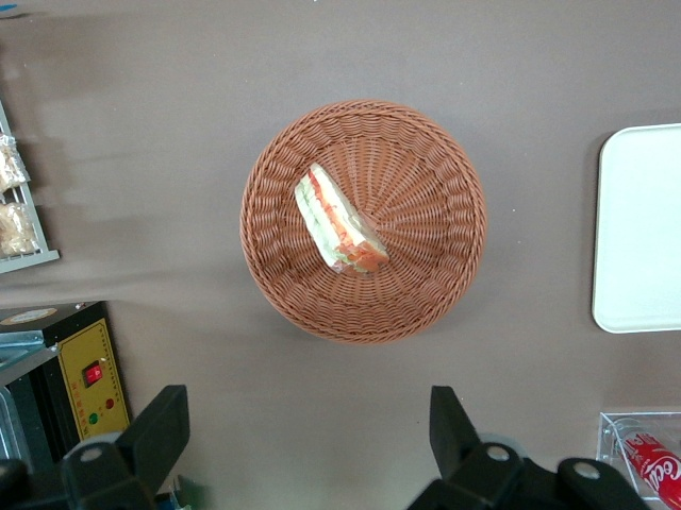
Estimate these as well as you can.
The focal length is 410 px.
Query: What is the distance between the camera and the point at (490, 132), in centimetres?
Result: 51.9 cm
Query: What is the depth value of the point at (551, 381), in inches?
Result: 23.0 in
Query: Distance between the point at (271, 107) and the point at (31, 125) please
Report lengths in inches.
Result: 12.8 in
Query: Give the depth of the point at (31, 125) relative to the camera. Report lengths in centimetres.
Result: 54.7 cm
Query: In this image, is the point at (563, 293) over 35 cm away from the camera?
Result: yep
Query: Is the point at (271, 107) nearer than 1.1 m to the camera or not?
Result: yep
